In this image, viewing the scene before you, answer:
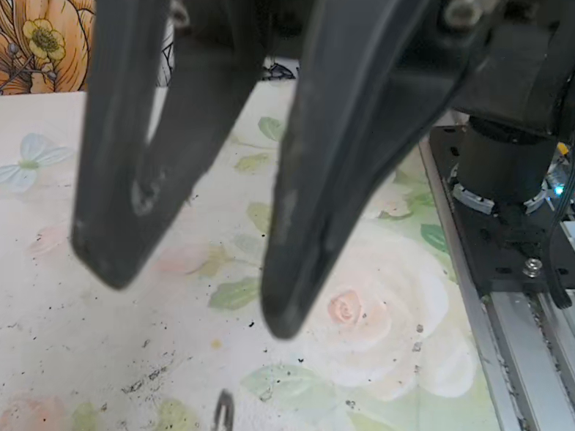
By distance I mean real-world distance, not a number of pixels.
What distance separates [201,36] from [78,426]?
26.5 cm

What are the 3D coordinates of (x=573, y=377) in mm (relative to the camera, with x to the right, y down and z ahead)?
(168, 92, 322)

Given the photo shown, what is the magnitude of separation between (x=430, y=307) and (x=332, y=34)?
32.4cm

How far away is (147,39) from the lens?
0.068m

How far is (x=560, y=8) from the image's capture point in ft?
0.398

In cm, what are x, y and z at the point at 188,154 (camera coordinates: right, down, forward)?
(-2.0, -1.1, 9.4)

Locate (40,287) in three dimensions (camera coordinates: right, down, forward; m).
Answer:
(-0.204, 0.055, 0.377)

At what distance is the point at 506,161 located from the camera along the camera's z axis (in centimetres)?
39.6

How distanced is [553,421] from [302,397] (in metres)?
0.141

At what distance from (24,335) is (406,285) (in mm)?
286

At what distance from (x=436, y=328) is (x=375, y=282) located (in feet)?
0.173

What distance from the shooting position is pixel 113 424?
29.0 centimetres

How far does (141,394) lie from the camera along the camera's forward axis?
0.307 m

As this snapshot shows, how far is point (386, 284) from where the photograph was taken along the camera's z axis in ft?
1.234

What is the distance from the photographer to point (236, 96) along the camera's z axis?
4.43 inches

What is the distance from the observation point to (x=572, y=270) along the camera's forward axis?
1.226ft

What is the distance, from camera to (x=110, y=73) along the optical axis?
64mm

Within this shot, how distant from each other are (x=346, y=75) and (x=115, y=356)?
1.032 feet
